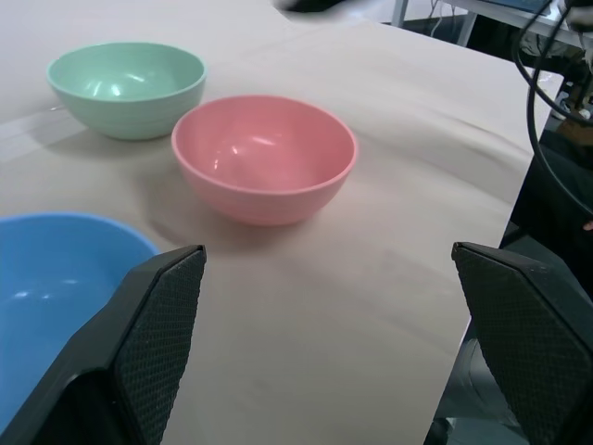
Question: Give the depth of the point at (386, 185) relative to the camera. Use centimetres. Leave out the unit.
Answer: 32.6

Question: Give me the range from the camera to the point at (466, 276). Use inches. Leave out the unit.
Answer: 3.8

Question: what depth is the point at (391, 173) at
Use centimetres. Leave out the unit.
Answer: 34.1

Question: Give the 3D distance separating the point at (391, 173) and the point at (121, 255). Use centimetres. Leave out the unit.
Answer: 24.4

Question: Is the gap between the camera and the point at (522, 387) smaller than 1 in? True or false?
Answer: false

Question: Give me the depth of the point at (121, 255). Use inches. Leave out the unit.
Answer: 7.2

